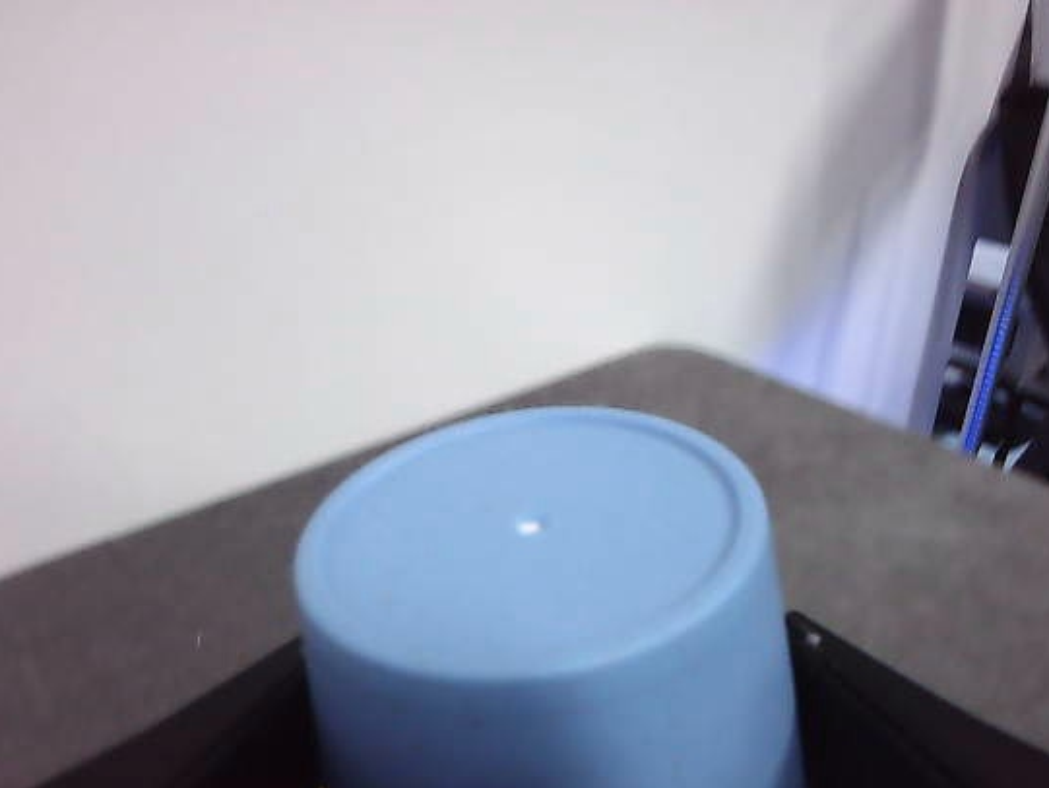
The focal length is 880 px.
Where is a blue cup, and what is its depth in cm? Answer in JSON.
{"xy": [549, 668], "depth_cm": 8.4}
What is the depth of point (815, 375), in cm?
113.4
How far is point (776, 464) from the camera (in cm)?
75.4
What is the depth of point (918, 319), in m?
1.25
